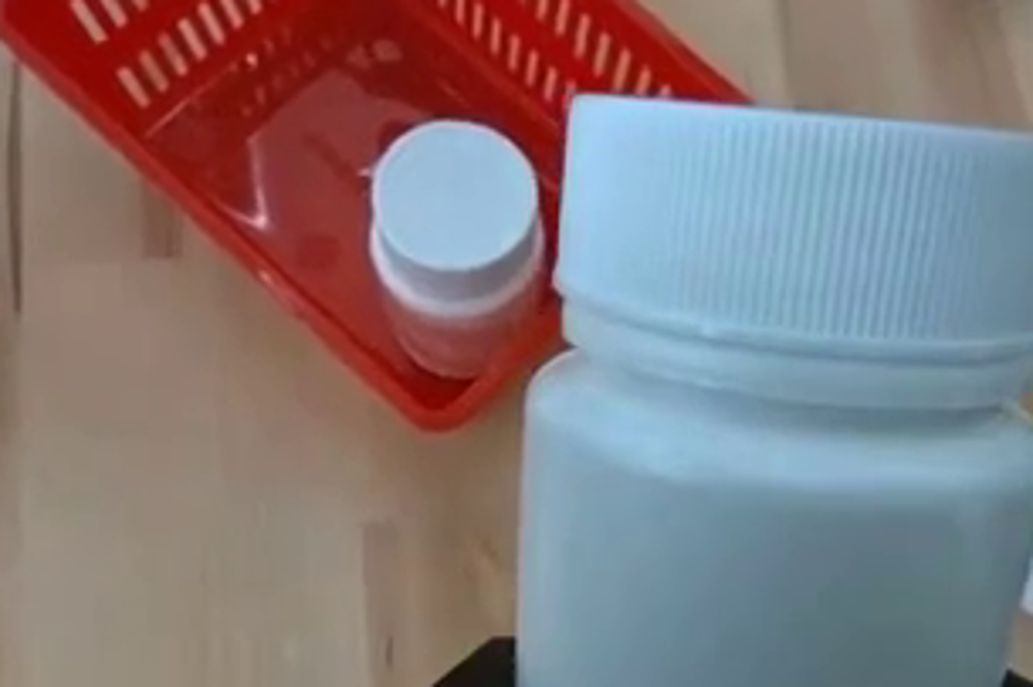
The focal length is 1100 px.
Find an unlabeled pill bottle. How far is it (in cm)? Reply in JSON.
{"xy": [780, 560], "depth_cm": 6.8}
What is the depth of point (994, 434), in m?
0.071
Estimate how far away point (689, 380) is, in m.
0.069
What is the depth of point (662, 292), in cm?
6.8
